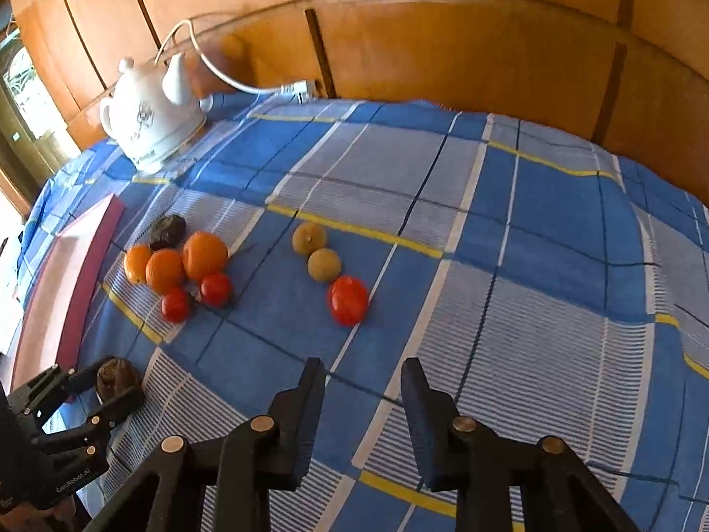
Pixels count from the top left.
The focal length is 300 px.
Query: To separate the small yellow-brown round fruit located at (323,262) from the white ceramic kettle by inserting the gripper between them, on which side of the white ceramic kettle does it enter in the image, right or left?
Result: right
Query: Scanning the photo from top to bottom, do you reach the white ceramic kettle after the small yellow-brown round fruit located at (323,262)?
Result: no
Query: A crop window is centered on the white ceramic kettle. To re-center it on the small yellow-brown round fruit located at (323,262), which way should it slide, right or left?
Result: right
